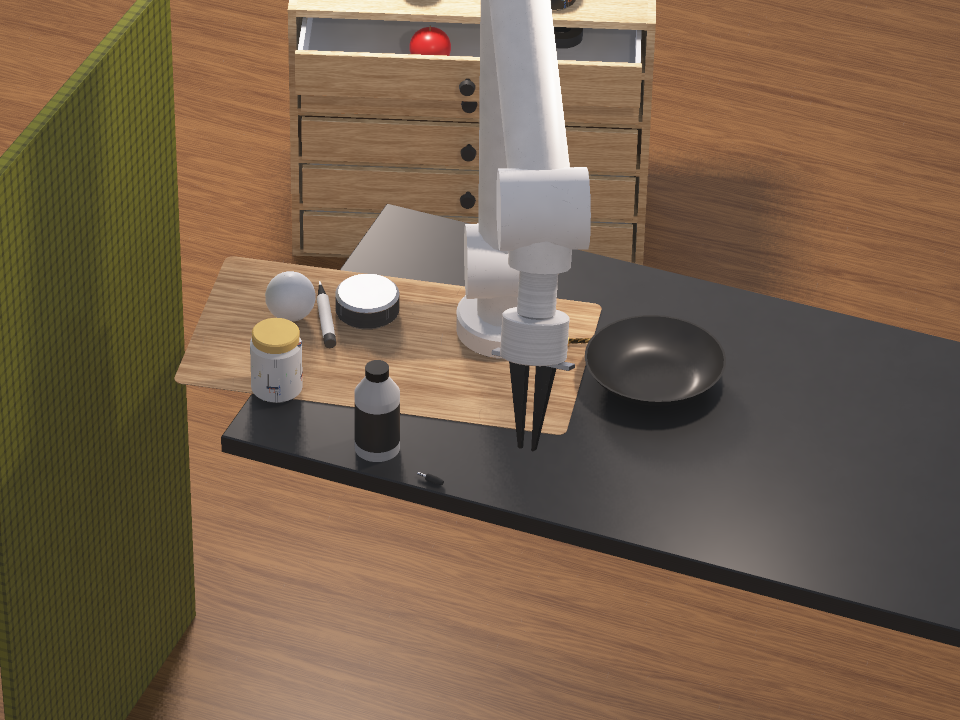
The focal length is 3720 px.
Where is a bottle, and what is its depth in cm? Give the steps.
Location: (377, 414)
Endpoints: (354, 411), (399, 411)
Span in the image = 399 − 354 = 45 px
Actual span ≈ 5.7 cm
Distance = focal length × actual span / span in the image = 3720 × 5.7 / 45 = 471.2 cm
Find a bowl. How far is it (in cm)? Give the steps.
Location: (655, 359)
Endpoints: (585, 360), (725, 360)
Span in the image = 725 − 585 = 140 px
Actual span ≈ 18.2 cm
Distance = focal length × actual span / span in the image = 3720 × 18.2 / 140 = 483.6 cm
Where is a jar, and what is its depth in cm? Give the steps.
Location: (276, 360)
Endpoints: (275, 318), (277, 402)
Span in the image = √((277 − 275)² + (402 − 318)²) = 84 px
Actual span ≈ 10.9 cm
Distance = focal length × actual span / span in the image = 3720 × 10.9 / 84 = 482.7 cm
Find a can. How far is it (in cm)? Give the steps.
Location: (367, 301)
Endpoints: (335, 302), (398, 302)
Span in the image = 398 − 335 = 63 px
Actual span ≈ 8.3 cm
Distance = focal length × actual span / span in the image = 3720 × 8.3 / 63 = 490.1 cm
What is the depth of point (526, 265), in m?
4.40
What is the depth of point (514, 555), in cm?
592.6
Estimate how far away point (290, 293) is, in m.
4.89
